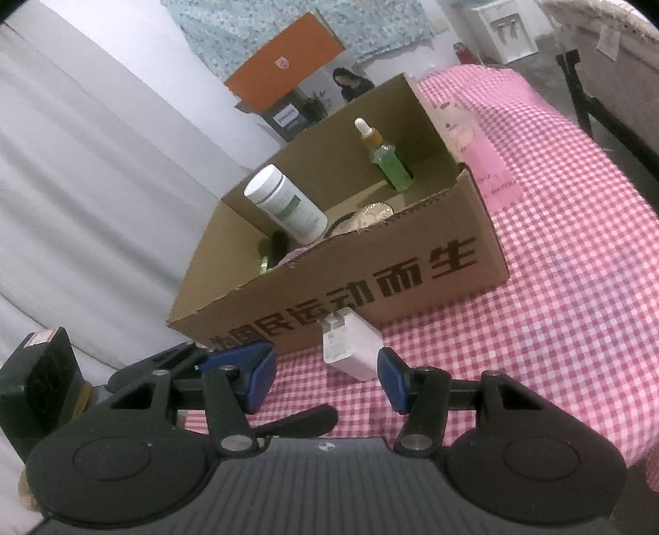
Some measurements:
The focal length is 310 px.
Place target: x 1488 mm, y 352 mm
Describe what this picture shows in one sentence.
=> A black gripper with blue-tipped fingers faces an open cardboard box holding a few bottles and other small items, set on a pink and white checked cloth.
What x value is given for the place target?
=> 1488 mm
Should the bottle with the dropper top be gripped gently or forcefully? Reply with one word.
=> Gently
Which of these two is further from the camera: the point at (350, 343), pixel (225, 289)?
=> pixel (225, 289)
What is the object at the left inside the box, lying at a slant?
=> A white bottle with a white lid
